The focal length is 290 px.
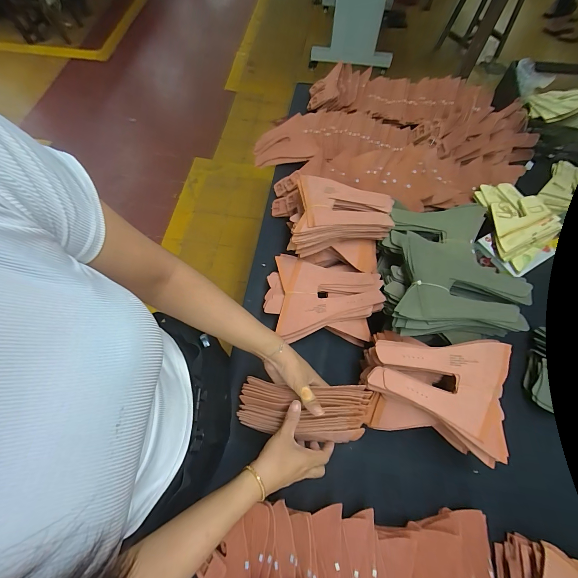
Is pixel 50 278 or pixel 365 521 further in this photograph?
pixel 365 521

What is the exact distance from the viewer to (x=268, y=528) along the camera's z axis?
0.44 metres

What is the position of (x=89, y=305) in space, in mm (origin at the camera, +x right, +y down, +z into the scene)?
(-139, 11, 201)

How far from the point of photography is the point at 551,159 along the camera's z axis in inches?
30.02

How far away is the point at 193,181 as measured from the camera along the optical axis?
1.77 m

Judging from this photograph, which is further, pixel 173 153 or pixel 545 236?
pixel 173 153

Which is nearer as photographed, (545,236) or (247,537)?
(247,537)

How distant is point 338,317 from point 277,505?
0.32 meters

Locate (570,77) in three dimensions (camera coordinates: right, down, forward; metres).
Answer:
(0.764, -0.573, 0.780)

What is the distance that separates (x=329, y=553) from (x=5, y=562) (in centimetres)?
42.3

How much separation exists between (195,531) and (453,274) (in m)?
0.51

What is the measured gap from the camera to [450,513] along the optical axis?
18.13 inches

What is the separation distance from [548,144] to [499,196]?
0.27 meters

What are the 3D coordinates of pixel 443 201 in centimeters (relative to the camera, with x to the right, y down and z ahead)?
(34.5, -19.5, 64.2)

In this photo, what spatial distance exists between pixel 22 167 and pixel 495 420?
58.9 cm

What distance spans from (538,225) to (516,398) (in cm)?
35.9

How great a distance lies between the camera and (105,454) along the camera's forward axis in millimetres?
194

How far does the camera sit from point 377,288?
0.56m

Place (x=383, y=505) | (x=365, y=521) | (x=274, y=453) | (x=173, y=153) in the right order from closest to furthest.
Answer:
(x=274, y=453) → (x=365, y=521) → (x=383, y=505) → (x=173, y=153)

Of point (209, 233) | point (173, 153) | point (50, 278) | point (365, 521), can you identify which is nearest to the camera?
point (50, 278)

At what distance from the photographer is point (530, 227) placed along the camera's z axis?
0.60 metres

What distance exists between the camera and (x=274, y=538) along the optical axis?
0.43 metres

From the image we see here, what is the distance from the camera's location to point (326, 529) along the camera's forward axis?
0.44m
